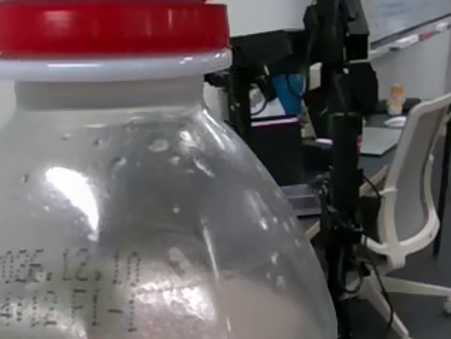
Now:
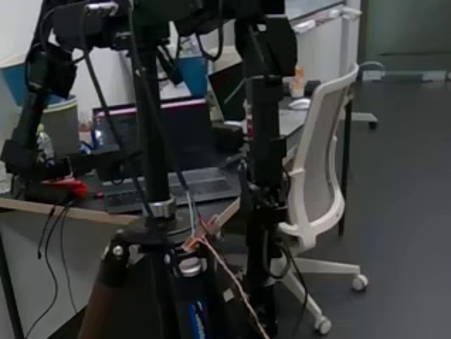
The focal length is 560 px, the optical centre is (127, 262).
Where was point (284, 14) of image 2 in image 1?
[366, 59]
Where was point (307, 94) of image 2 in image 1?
[404, 111]
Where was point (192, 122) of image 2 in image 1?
[283, 142]
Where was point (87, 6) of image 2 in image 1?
moved
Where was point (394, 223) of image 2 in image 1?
out of view
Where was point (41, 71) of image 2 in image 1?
moved
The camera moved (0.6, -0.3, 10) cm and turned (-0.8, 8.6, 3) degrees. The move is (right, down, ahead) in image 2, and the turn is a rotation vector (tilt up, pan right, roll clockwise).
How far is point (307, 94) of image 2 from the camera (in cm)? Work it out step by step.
Match in image 1: (404, 111)
Lens distortion: small
Corrected for the turn = (404, 111) rotated by (0.8, -8.6, -3) degrees = (299, 100)
Parallax in x = 299 − 307 = -8 px, too small to triangulate
Estimated depth ≈ 248.7 cm
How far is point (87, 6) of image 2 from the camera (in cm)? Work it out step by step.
Match in image 1: it moved, so can't triangulate
Estimated depth ≈ 62.7 cm
